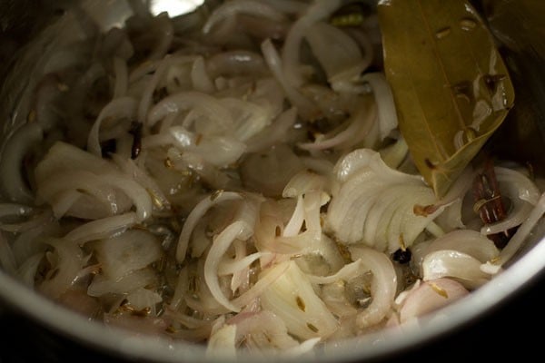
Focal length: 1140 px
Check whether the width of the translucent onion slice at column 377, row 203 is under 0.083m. yep
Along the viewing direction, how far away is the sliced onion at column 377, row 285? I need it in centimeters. 41.4cm
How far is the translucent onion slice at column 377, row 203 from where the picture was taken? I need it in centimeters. 43.4cm
